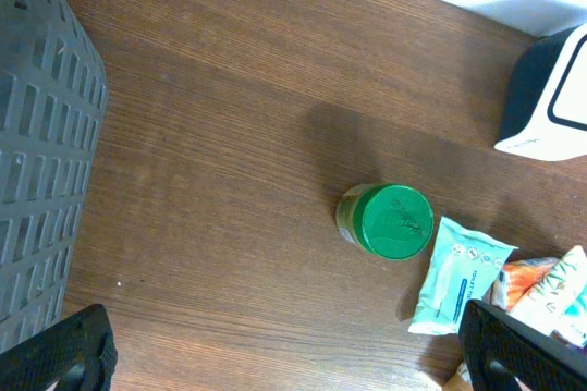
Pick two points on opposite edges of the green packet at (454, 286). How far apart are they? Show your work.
Real size: about 12.2 cm
Opposite edges: (435, 334), (478, 232)
Apparent size = sqrt((478 - 435)^2 + (334 - 232)^2) = 111 px
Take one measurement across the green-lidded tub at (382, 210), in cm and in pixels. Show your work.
Real size: about 6.4 cm
Opposite edges: (384, 184), (384, 257)
Apparent size = 257 - 184 = 73 px
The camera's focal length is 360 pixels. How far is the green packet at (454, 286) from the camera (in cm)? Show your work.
Depth = focal length * real size / apparent size = 360 * 12.2 / 111 = 39.6 cm
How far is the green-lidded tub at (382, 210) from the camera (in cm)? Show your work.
Depth = focal length * real size / apparent size = 360 * 6.4 / 73 = 31.6 cm
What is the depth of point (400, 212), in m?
0.30
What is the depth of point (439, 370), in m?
0.41
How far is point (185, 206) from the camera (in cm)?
35.9
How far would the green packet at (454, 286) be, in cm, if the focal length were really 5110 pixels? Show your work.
Depth = focal length * real size / apparent size = 5110 * 12.2 / 111 = 561.6 cm
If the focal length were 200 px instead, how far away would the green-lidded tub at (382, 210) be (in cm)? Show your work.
Depth = focal length * real size / apparent size = 200 * 6.4 / 73 = 17.5 cm
